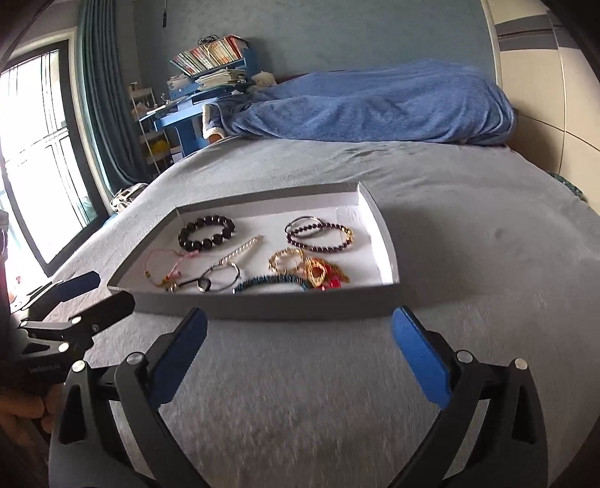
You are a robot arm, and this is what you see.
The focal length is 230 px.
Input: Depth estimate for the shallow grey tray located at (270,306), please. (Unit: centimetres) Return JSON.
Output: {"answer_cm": 16.7}
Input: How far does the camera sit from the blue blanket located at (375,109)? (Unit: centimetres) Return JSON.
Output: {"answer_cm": 73.6}
